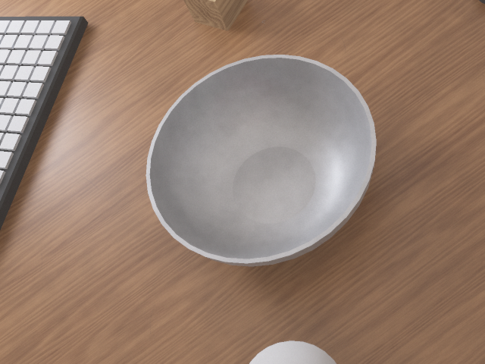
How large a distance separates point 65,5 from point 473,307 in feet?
1.65

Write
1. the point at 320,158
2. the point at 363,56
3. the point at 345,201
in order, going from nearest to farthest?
1. the point at 345,201
2. the point at 320,158
3. the point at 363,56

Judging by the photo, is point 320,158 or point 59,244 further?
point 59,244

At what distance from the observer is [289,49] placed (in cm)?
53.5

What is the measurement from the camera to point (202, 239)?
0.44 m

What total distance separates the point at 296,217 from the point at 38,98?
28.5 centimetres

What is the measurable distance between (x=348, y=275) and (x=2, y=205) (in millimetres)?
308

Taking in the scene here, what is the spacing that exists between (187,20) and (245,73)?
142 mm

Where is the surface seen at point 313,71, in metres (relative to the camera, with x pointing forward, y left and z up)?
(0.456, -0.053, 0.083)

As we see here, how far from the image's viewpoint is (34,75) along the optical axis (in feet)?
1.93

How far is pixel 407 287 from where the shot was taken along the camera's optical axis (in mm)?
414

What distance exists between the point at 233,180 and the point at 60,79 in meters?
0.22

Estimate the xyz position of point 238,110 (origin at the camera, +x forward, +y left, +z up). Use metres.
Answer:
(0.493, 0.003, 0.058)

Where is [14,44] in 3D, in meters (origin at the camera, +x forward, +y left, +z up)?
(0.620, 0.233, 0.141)

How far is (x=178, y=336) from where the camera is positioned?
17.48 inches

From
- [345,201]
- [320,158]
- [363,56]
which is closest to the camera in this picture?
[345,201]

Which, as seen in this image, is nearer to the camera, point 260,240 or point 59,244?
point 260,240

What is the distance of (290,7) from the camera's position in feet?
1.83

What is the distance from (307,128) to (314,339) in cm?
16.4

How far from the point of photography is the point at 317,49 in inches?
20.73

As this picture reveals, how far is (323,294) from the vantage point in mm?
428

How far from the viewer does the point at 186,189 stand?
47.3 cm

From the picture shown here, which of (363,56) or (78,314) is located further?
(363,56)
